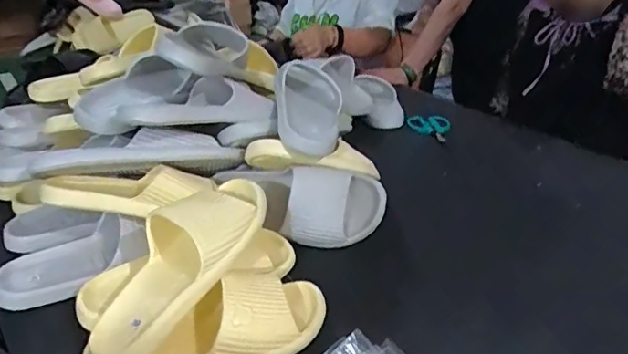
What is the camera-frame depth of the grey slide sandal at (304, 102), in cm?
74.7
